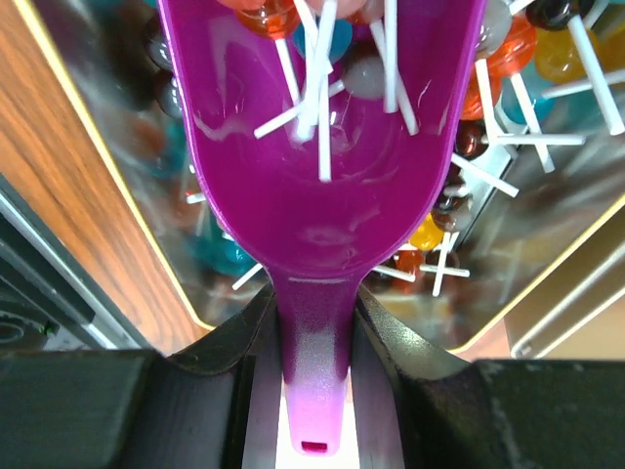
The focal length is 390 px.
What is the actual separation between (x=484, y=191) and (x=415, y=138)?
0.078 meters

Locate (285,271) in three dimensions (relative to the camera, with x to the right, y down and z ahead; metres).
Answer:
(-0.008, 0.007, 0.092)

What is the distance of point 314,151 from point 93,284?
249mm

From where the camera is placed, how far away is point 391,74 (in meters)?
0.086

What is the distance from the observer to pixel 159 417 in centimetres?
3.9

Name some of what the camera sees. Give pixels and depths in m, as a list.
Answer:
- purple scoop [322,195]: 0.099 m

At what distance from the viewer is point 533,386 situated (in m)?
0.032

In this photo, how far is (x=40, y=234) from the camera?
0.233 metres

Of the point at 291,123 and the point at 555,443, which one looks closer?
the point at 555,443

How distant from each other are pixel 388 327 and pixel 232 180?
0.170ft

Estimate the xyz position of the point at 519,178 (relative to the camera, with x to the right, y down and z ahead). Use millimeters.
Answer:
(71, -22, 136)

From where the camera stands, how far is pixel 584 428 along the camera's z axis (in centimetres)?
3.0

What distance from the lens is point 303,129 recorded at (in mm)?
98

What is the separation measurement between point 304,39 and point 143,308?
25.4cm

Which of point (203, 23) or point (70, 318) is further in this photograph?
point (70, 318)

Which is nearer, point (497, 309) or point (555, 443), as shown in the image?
point (555, 443)

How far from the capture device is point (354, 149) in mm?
99

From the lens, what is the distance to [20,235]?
230 millimetres
